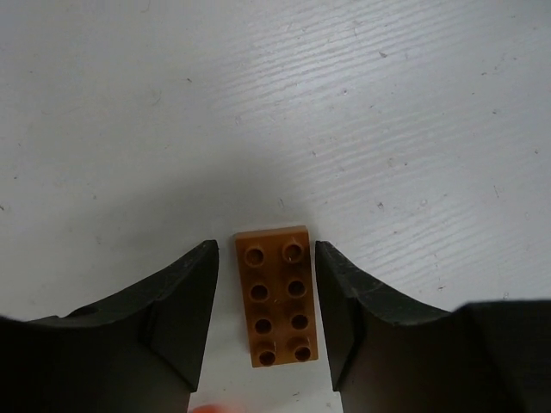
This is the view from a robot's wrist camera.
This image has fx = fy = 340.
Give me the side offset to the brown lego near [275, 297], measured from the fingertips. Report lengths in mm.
5 millimeters right, more or less.
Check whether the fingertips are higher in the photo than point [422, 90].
No.
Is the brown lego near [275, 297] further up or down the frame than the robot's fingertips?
In the frame, the brown lego near [275, 297] appears further down.
